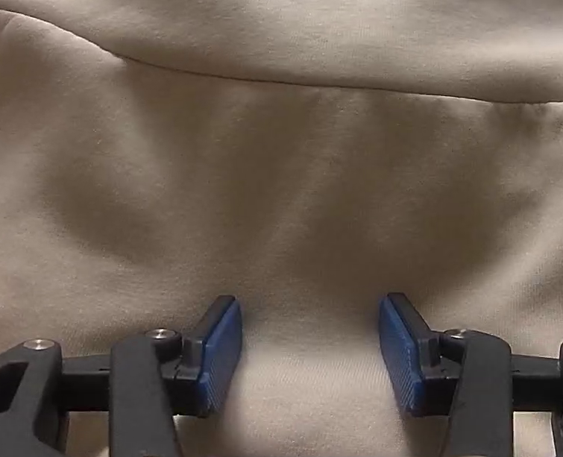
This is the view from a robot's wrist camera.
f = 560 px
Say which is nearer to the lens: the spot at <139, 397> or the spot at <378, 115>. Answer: That's the spot at <139, 397>.
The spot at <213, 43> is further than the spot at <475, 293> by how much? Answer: That's about 2.8 centimetres.
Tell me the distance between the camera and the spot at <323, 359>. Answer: Maybe 14.6 centimetres.
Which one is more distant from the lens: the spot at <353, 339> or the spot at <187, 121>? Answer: The spot at <187, 121> is the farther one.
